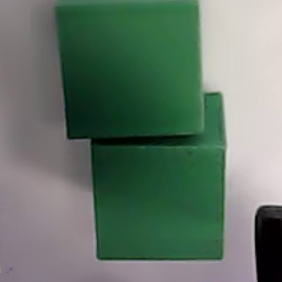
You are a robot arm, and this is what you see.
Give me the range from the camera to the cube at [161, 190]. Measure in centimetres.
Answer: 10.9 centimetres
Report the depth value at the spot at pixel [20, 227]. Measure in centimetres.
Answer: 13.4 centimetres
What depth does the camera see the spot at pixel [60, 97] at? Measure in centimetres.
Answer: 12.0 centimetres
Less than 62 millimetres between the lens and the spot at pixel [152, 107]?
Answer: no
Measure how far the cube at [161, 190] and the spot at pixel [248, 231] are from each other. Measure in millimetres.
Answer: 29 millimetres
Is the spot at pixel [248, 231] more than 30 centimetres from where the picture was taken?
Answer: no
